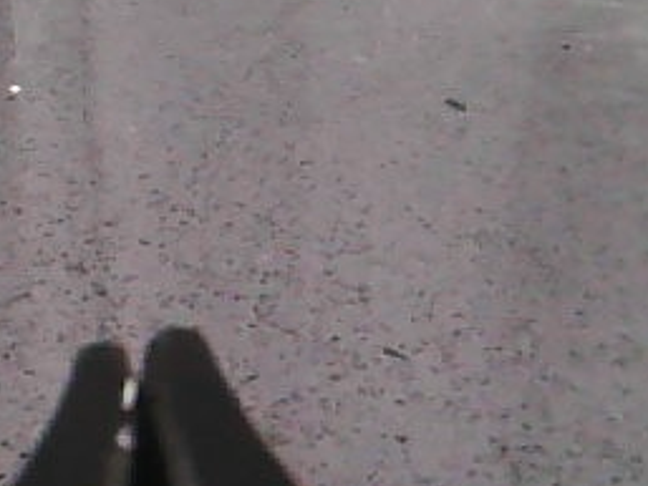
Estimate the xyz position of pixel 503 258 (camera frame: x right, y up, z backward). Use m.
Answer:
(0.050, -0.004, -0.370)

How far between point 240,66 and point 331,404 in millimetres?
221

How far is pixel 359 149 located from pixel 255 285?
10.4cm

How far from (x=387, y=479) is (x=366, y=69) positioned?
25.4 centimetres

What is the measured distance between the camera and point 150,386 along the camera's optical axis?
0.102m

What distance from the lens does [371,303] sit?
0.337 m

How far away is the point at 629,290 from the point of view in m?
0.362

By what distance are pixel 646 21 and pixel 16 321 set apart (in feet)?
1.248

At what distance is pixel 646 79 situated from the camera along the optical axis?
52.1 centimetres

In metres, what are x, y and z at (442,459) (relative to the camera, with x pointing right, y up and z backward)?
(0.024, -0.046, -0.282)

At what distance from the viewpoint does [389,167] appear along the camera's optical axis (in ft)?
1.367

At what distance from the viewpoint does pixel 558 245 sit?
1.248 feet

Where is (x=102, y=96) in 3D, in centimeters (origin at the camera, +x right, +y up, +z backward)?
(-8.0, 5.2, -44.4)

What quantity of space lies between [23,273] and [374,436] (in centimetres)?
10.4

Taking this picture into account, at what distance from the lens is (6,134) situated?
0.405 m

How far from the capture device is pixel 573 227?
39.4 cm

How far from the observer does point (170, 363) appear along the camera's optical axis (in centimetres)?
10.7

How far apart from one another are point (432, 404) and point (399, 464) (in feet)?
0.081
